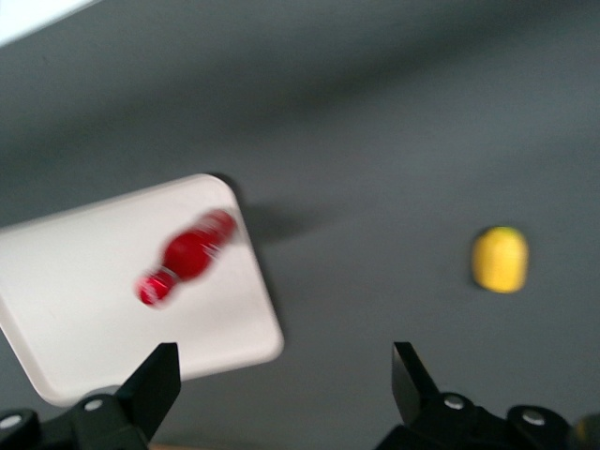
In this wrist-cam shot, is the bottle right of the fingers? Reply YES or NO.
NO
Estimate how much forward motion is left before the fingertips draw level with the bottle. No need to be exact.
182 mm forward.
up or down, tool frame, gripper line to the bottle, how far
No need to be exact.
Move 5 mm up.
